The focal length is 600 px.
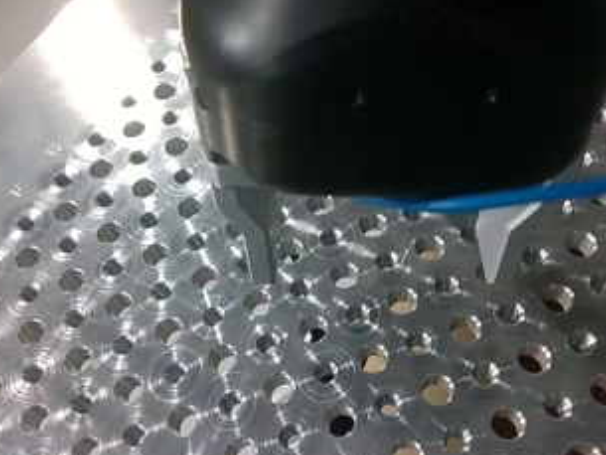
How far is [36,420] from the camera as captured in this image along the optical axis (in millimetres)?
182

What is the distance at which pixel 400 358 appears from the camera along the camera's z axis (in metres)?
0.172

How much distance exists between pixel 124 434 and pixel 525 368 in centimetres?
11.7

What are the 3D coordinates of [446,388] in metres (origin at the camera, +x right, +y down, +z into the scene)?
(0.040, 0.045, 0.167)

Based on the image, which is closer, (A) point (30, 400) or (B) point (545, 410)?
(B) point (545, 410)

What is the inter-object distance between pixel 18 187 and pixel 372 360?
0.476ft

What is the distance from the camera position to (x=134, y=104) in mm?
240

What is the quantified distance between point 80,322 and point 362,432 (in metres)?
0.096

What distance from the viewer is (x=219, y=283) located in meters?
0.195

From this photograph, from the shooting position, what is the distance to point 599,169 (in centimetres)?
19.2

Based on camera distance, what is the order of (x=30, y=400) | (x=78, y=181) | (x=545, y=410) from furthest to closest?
(x=78, y=181) > (x=30, y=400) > (x=545, y=410)

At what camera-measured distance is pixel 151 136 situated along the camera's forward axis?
231 mm

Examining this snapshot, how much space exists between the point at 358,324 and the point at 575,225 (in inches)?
2.92

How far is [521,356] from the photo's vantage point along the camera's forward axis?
0.559 feet

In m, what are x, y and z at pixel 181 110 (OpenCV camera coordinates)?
(-0.046, -0.045, 0.235)

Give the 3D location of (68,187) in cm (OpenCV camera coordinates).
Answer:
(-8.5, -1.4, 22.5)

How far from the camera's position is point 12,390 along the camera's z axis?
0.188 metres

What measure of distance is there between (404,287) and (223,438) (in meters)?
0.069

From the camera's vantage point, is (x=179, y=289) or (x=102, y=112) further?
(x=102, y=112)

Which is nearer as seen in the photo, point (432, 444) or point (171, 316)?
point (432, 444)

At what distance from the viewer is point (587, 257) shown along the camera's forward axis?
17.8 cm

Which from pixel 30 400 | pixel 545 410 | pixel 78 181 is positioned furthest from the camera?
pixel 78 181

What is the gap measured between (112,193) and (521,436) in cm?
15.6
